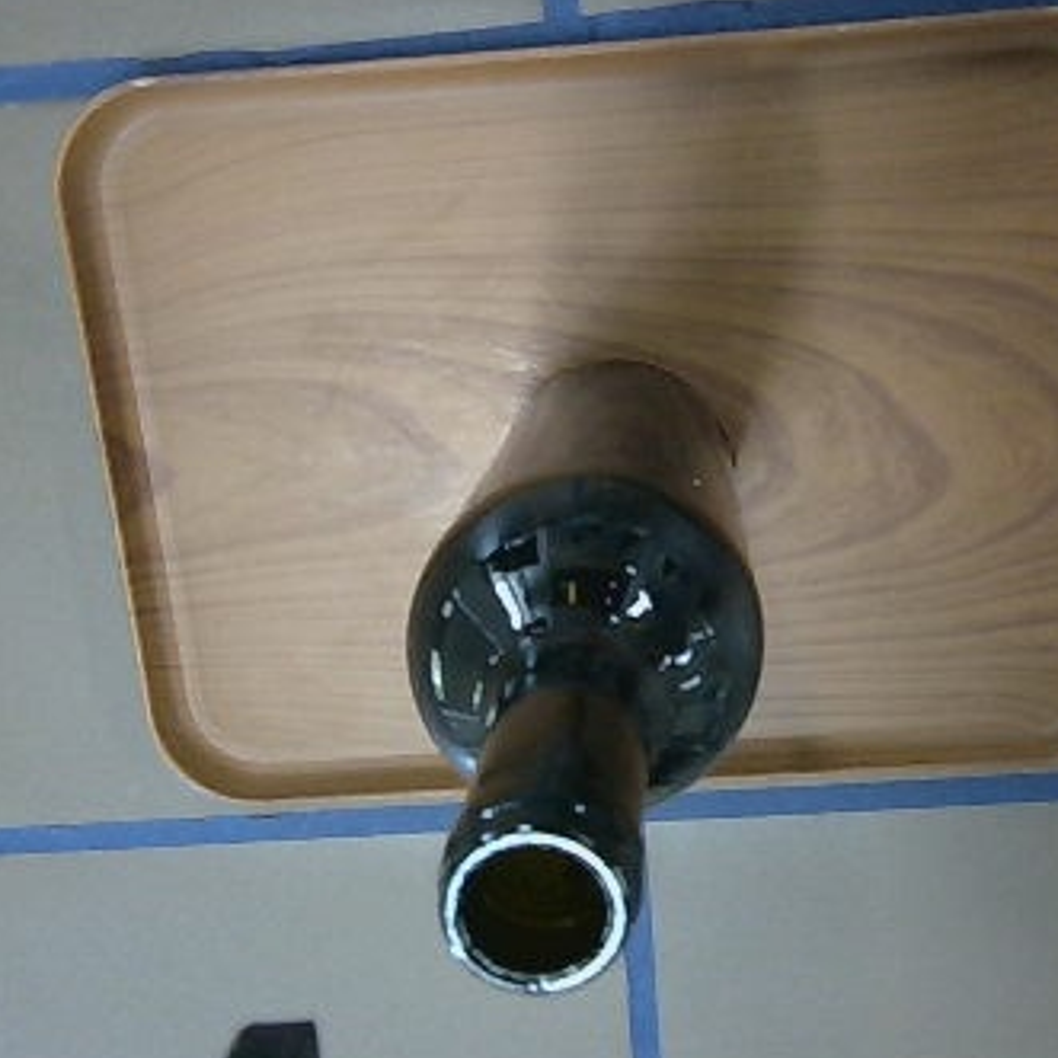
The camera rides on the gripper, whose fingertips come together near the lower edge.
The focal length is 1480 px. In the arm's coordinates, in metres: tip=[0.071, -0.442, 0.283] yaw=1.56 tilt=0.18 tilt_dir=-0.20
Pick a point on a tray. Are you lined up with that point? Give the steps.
Tray: pixel (883, 231)
Where the gripper would land: (734, 638)
Gap right in the image ~ 0.045 m
Gap up in the image ~ 0.061 m
Image right, in the arm's axes = (cos(yaw), sin(yaw)) = (cos(1.56), sin(1.56)) = (0.011, 1.000)
Image up, in the arm's axes = (-sin(yaw), cos(yaw)) = (-1.000, 0.011)
Move = gap right * image right + gap up * image up = 0.045 * (0.011, 1.000) + 0.061 * (-1.000, 0.011) = (-0.061, 0.046) m
Target = tip + move = (0.071, -0.442) + (-0.061, 0.046) = (0.010, -0.396) m
Length of the move = sqrt((-0.061)**2 + 0.046**2) = 0.076 m
Lined up (within 0.02 m)? 0.076 >= 0.02, so no
